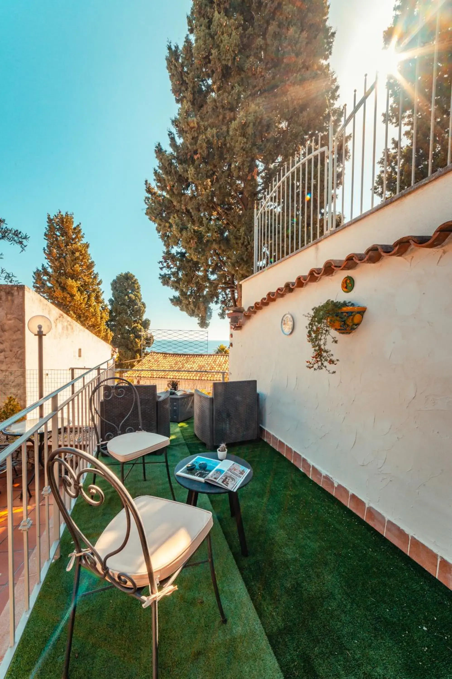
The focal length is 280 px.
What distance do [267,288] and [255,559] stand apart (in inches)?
128

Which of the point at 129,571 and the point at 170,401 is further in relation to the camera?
the point at 170,401

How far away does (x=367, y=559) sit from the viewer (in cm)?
180

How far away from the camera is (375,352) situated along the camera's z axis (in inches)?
83.7

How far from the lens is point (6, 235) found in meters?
4.42

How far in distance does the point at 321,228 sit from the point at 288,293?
10.4 feet

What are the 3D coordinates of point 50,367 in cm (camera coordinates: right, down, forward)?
(-381, 61, 604)

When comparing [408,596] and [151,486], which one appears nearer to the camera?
[408,596]

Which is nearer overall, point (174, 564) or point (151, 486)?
point (174, 564)

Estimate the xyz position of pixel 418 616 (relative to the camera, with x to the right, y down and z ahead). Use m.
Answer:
(0.99, 1.42, 1.42)

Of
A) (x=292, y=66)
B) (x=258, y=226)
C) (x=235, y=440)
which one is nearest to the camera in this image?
(x=235, y=440)

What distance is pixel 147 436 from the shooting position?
2.47 metres

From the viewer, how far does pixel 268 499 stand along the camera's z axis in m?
2.46

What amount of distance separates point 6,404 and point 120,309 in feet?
42.2

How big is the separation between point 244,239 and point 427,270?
5.31m

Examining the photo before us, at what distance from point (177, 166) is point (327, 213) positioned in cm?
573

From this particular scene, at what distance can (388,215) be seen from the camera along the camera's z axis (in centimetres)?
204

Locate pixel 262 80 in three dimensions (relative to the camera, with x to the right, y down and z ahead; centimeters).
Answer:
(82, -588, 630)

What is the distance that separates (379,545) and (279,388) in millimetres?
1895

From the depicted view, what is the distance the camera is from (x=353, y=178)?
8.02 feet

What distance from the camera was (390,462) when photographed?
1.99 metres

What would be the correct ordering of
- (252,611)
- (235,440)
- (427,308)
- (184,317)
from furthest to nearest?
1. (184,317)
2. (235,440)
3. (427,308)
4. (252,611)

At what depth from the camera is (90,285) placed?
1451 cm
